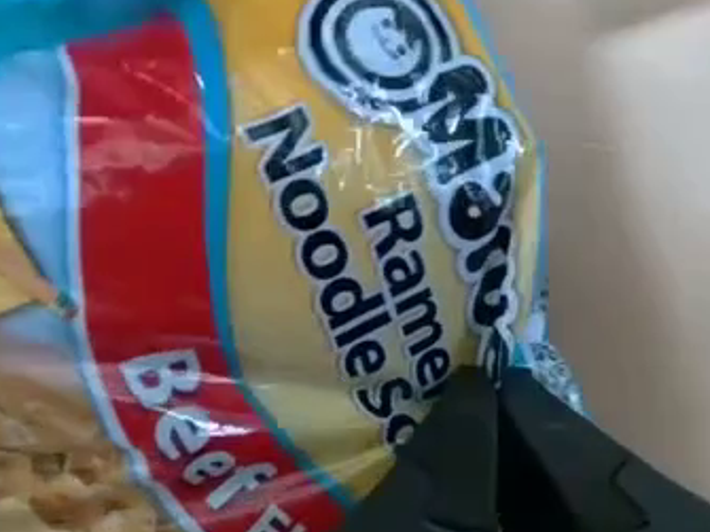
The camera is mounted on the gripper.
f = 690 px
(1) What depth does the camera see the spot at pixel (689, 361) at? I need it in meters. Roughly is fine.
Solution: About 0.11 m
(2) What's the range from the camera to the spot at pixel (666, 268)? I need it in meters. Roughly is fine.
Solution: About 0.11 m
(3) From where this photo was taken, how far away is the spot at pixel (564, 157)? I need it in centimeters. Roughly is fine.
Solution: About 12 cm
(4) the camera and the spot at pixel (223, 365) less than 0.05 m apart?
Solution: Nope
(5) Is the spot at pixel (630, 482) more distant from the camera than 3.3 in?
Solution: Nope
